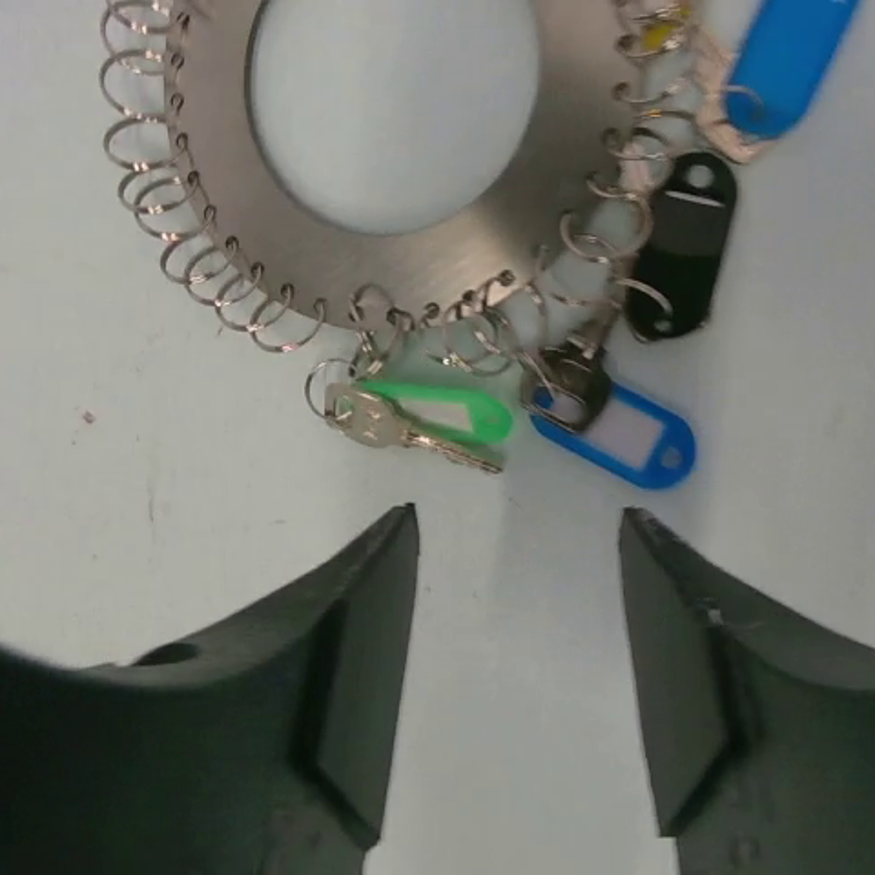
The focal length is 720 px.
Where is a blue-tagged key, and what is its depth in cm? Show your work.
Position in the image: (793, 41)
Edges: (746, 39), (822, 75)
Apparent size = √((822 - 746)² + (75 - 39)²) = 84 px
Physical size ≈ 2.1 cm
Depth = focal length · physical size / apparent size = 720 · 2.1 / 84 = 18.0 cm
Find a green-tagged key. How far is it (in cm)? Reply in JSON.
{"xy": [465, 414], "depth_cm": 20.2}
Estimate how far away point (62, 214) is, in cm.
22.3
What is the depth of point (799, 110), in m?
0.176
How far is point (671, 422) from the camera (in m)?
0.192
